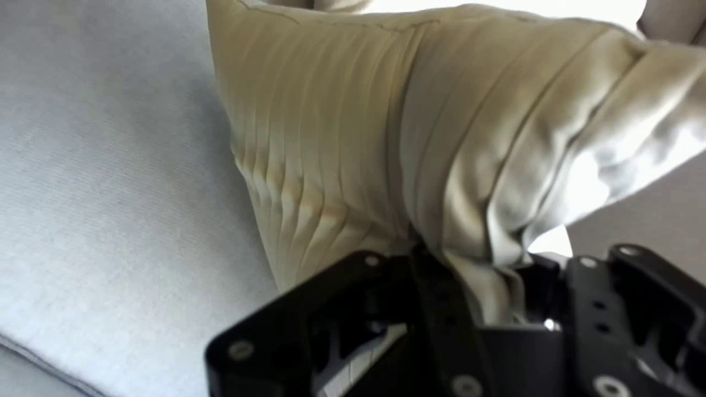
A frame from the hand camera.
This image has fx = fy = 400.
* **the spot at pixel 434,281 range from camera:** 4.1 inches
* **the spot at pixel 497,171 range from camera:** 4.2 inches
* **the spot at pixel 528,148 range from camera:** 4.0 inches
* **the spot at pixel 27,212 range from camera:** 13.5 inches
